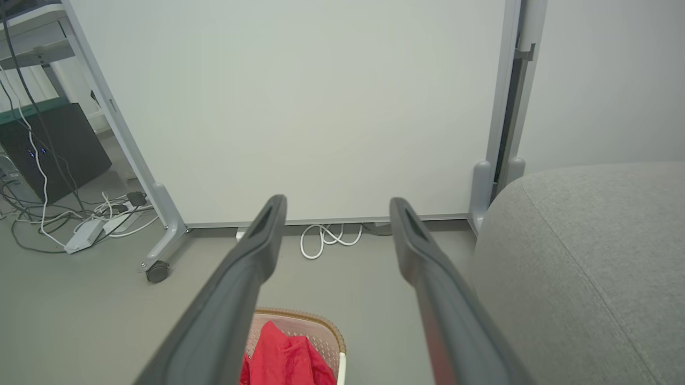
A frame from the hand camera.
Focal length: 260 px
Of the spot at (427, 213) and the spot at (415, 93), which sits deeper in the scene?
the spot at (427, 213)
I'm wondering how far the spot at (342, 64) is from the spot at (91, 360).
approx. 89.6 cm
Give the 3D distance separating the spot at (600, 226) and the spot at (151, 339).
approx. 86.6 cm
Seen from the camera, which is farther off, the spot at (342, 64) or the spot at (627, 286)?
the spot at (342, 64)
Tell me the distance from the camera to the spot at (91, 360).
approx. 57.2 cm
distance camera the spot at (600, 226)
approx. 26.5 cm
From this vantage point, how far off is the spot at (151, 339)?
approx. 60.6 cm
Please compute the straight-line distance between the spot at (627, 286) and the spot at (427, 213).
approx. 54.2 cm
